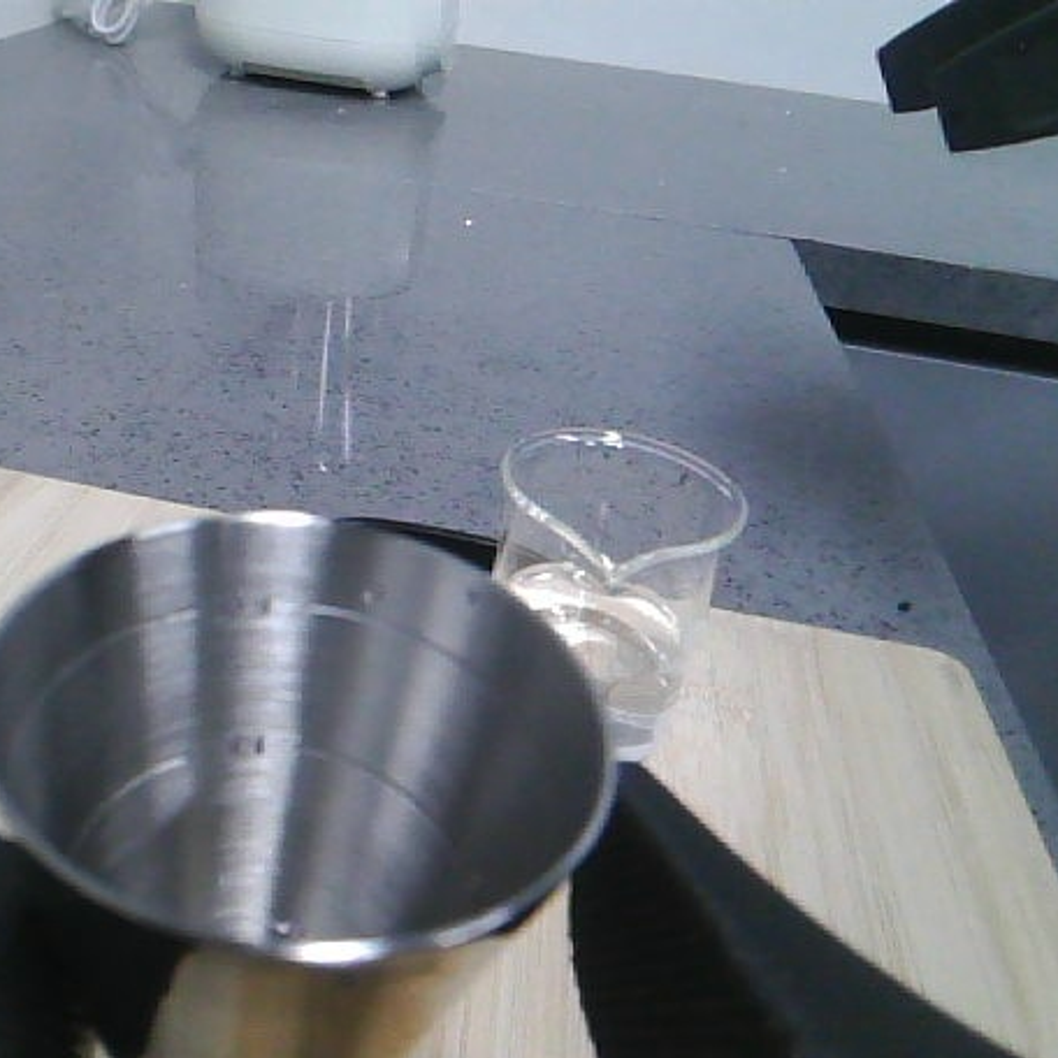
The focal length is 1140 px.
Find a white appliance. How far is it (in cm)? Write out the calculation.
Pixel: (367, 45)
Edges: (209, 47), (451, 47)
Size in the image = 451 - 209 = 242 px
Physical size ≈ 19.5 cm
Depth = focal length × physical size / size in the image = 1140 × 19.5 / 242 = 91.9 cm
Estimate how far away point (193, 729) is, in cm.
11.5
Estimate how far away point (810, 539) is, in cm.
38.6
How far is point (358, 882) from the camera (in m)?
0.119
